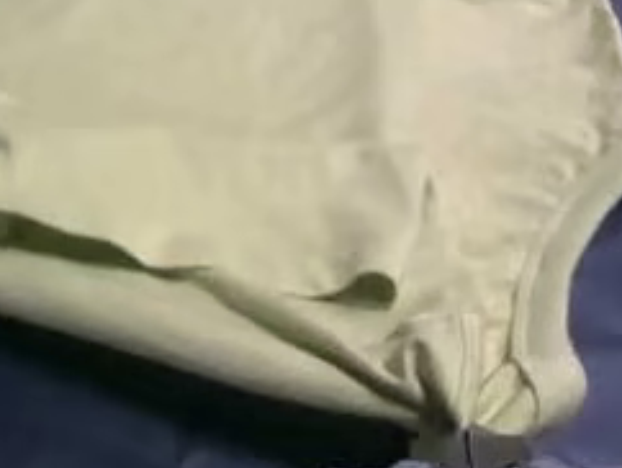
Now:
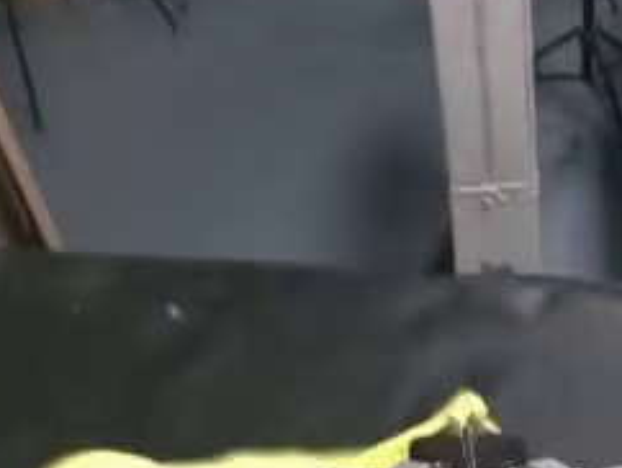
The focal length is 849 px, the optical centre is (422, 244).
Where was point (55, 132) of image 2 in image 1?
out of view
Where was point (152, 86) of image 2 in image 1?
out of view
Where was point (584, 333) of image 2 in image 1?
out of view
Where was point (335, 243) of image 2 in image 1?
out of view
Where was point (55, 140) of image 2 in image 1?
out of view
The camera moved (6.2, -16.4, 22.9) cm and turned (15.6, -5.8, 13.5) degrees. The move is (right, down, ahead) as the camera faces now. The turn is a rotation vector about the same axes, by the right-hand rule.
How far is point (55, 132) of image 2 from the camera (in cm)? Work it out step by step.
In image 1: out of view, so can't triangulate
Estimated depth ≈ 242.4 cm
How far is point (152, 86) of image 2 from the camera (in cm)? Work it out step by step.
In image 1: out of view, so can't triangulate
Estimated depth ≈ 264.2 cm
